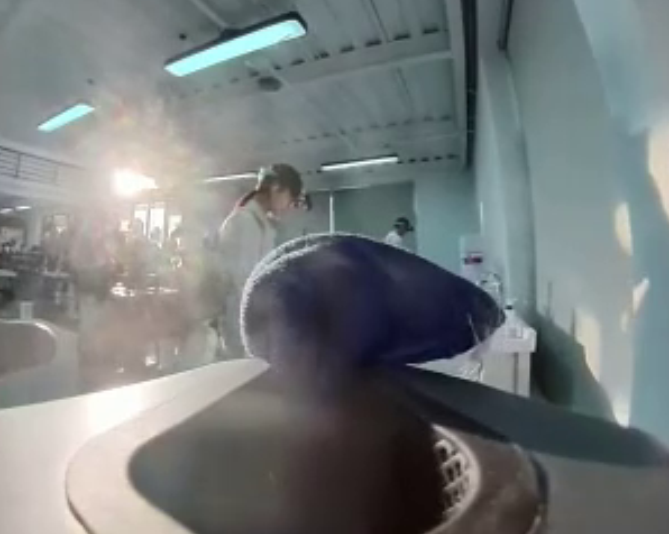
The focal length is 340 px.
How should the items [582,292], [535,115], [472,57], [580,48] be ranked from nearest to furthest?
[580,48]
[582,292]
[535,115]
[472,57]

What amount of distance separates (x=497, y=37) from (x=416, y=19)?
0.600 metres

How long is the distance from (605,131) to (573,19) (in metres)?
0.415

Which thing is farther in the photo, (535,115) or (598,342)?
(535,115)

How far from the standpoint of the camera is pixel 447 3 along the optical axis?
161.2 cm

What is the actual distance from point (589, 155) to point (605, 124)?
0.557ft

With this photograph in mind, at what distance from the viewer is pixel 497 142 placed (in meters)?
1.938

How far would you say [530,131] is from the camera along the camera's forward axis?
65.36 inches

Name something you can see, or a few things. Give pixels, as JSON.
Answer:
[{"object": "blue cloth", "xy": [358, 297]}]

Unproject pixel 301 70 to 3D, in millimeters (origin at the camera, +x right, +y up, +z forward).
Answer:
(-272, 1672, 2566)

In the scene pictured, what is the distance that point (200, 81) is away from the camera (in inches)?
107.96

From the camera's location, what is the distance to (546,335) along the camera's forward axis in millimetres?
1572

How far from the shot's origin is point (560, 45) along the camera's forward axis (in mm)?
983

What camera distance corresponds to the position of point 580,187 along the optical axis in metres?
1.076

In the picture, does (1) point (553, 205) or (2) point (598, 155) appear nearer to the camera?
(2) point (598, 155)

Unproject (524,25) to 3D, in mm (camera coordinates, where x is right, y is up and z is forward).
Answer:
(1023, 1207, 1358)

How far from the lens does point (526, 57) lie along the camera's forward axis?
1.461 meters

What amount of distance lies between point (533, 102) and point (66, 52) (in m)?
3.503
